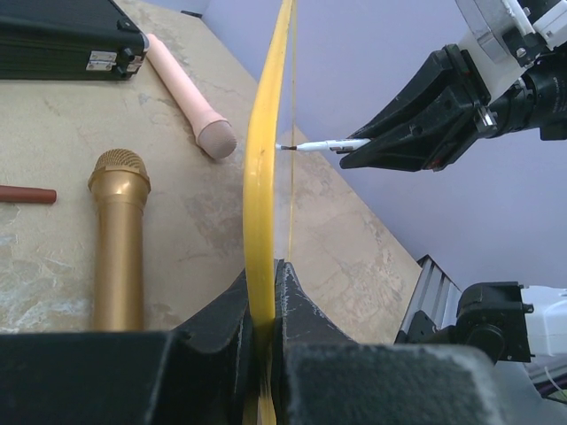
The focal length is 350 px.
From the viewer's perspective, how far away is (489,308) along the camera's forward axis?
0.363 m

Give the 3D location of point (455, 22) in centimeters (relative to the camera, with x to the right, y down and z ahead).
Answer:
(27.8, -32.2, 57.0)

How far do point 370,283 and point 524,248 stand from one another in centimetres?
31.9

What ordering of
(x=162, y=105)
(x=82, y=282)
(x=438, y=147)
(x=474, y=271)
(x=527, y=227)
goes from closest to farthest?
(x=82, y=282)
(x=438, y=147)
(x=162, y=105)
(x=527, y=227)
(x=474, y=271)

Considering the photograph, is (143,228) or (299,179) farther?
(299,179)

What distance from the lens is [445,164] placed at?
0.324 m

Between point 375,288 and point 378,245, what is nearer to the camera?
point 375,288

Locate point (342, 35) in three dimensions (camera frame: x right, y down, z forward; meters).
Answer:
(0.102, -0.345, 0.660)

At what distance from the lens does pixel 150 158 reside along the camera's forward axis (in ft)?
1.263

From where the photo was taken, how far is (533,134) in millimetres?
563

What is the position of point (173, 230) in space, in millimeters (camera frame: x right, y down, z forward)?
(-115, 15, 342)

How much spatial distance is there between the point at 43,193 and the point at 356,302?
36.8 cm

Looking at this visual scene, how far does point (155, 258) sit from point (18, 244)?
0.100 m

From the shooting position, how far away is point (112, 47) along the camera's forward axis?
1.257ft

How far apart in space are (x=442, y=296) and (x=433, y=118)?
45.4cm

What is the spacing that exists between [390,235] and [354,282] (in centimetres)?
21.8

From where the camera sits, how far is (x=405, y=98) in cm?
29.8

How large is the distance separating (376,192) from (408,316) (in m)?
0.276

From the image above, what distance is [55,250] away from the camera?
0.849 feet

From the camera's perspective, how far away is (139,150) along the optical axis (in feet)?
1.249

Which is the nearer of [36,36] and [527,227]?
[36,36]

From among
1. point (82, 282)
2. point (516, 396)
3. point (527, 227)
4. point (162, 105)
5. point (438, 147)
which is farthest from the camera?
point (527, 227)

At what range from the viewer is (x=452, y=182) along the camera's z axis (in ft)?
2.099
